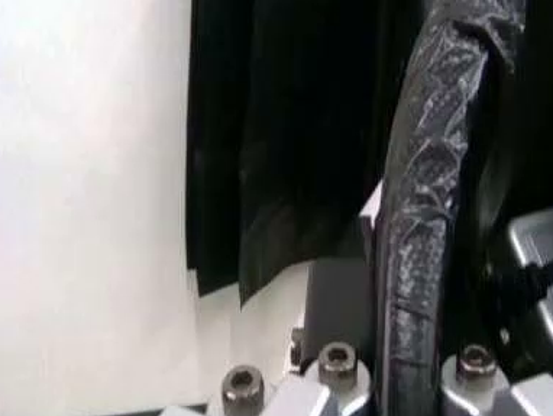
Camera-to-spot at pixel (159, 199) range, in centimeters? No need to be exact.
Answer:
48 centimeters.
How far from the camera would you say the spot at pixel (245, 83) is, in centimeters? No need to be exact.
Answer:
40 centimeters.
Please report the distance between the lens and the spot at pixel (256, 308). Measure in centimeters. No need to be exact.
Answer:
56 centimeters.
need distance the spot at pixel (206, 9) to the spot at pixel (245, 83)
Measure in centimeters. No need to be exact.
Answer:
5 centimeters.
Estimate the camera's range to the spot at pixel (209, 202). Measure in centimeters. No need to be exact.
Answer:
44 centimeters.
Compute the depth of the spot at pixel (252, 251) in camera coordinates. Measure in centimeters. No need to be exact.
Answer:
45 centimeters.
Distance, the spot at pixel (252, 251) to the spot at pixel (159, 199), in centimeters? No need to be exact.
Answer:
10 centimeters.
Please compute the straight-line distance between the spot at pixel (209, 202) and the spot at pixel (249, 225). Measure in centimeters. No need to be exact.
Answer:
4 centimeters.
